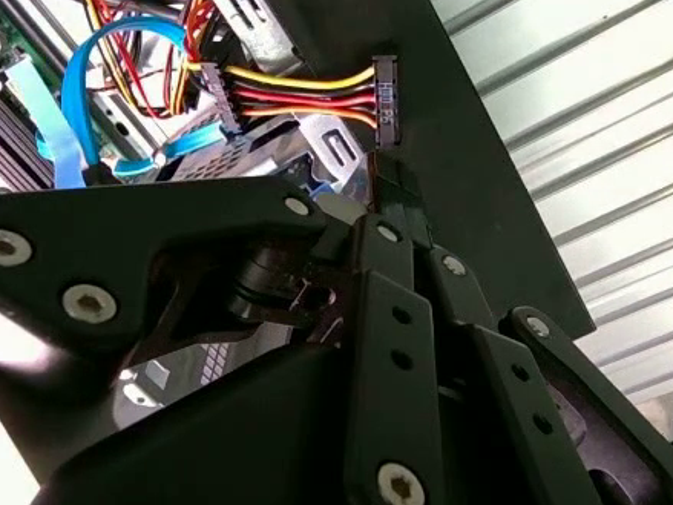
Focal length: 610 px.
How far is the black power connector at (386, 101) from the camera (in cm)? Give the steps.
True size ≈ 2.3 cm
Endpoints: (385, 55), (388, 147)
Size in pixels = √((388 - 385)² + (147 - 55)²) = 92 px
Depth = focal length · true size / size in pixels = 610 · 2.3 / 92 = 15.2 cm
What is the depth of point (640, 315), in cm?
43.3
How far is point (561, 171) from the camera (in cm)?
37.7
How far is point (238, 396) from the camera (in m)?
0.075
